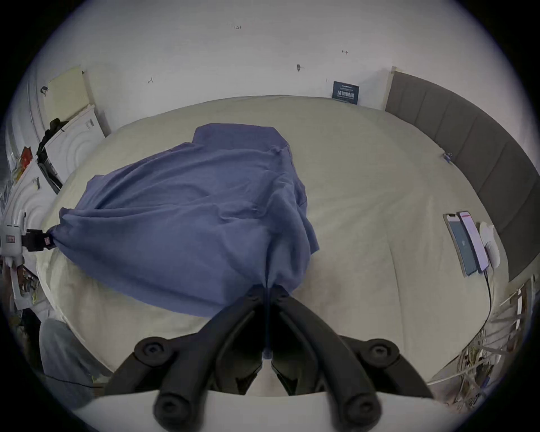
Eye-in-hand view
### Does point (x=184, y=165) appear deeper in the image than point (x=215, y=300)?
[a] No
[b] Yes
[b]

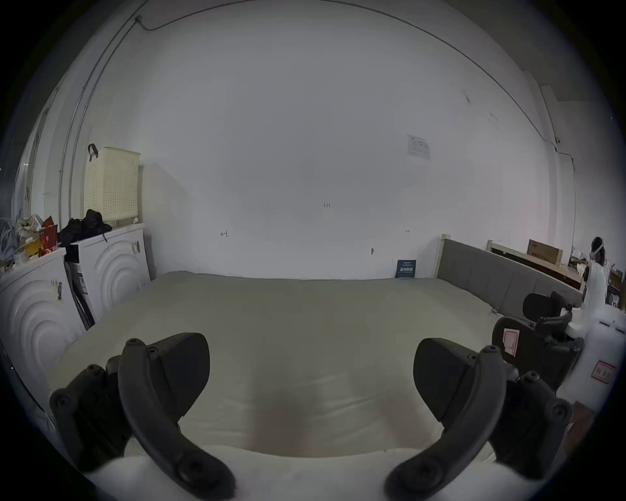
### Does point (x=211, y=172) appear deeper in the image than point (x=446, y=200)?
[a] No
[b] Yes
[a]

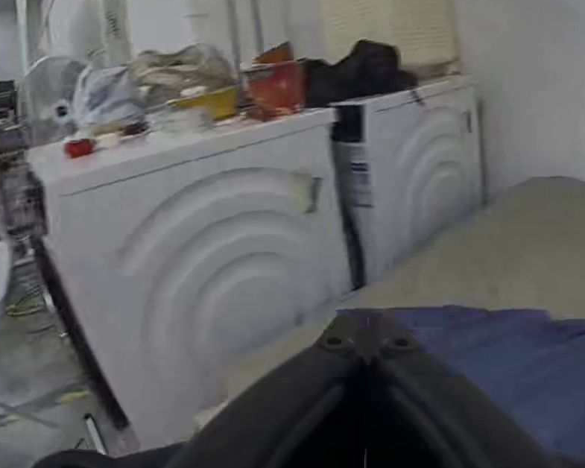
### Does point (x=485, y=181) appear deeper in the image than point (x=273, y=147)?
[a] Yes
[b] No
[a]

